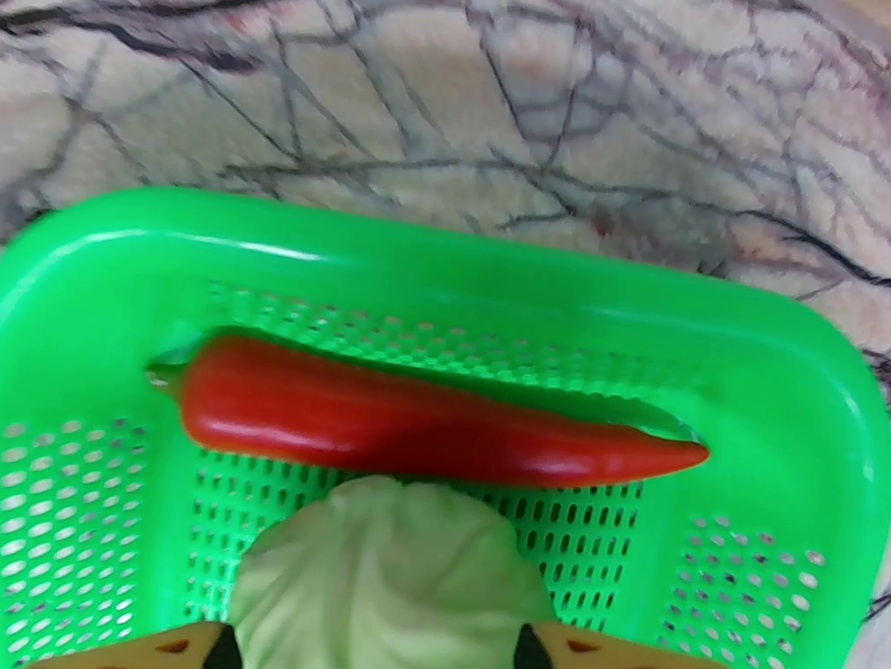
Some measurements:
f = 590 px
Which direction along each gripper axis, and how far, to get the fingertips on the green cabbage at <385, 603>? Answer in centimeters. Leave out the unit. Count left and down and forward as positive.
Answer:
0.1, 3.6, 2.5
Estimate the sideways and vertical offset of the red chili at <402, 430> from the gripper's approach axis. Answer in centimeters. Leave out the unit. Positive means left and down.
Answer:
-0.4, 2.8
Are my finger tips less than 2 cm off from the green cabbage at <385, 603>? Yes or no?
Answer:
no
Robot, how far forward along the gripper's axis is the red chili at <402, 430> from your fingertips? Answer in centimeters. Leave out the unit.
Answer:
8.4
